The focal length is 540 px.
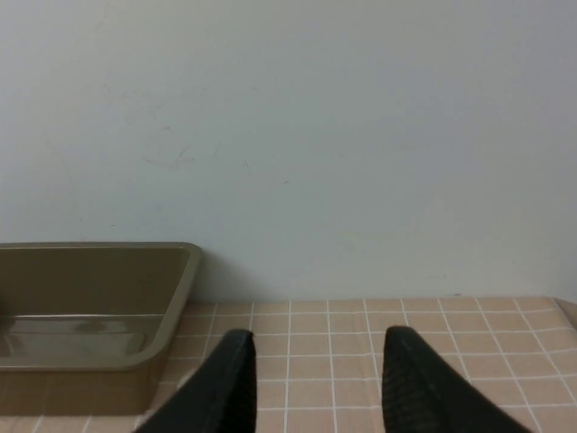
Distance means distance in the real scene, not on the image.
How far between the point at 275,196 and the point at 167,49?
20.1 cm

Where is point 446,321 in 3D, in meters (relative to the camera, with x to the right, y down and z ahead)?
(0.193, 0.128, 0.659)

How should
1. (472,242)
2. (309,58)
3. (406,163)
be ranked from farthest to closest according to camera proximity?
(472,242) > (406,163) > (309,58)

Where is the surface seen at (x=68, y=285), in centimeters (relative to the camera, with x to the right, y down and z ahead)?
(-27.1, 8.6, 68.2)

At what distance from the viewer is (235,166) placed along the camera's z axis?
638mm

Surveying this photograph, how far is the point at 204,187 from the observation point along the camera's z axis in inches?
25.58

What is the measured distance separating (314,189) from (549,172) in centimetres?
27.5

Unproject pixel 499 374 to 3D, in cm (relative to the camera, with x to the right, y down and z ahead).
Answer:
(22.3, 16.8, 57.2)

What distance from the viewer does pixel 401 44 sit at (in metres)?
0.58

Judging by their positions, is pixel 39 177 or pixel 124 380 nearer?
pixel 124 380

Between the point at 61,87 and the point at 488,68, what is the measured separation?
46.1cm

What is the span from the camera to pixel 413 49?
57.8 cm

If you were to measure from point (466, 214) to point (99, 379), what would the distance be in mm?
445

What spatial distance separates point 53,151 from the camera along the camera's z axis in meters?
0.63

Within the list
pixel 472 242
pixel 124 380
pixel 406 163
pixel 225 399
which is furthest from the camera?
pixel 472 242

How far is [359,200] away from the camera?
0.65 metres

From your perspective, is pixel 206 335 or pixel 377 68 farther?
pixel 206 335

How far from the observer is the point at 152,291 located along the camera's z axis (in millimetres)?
680

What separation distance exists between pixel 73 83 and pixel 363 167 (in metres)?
0.33

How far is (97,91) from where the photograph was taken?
1.979ft

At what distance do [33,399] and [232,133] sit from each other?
0.34 metres

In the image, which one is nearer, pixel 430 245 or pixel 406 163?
pixel 406 163

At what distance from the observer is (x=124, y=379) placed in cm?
49.7
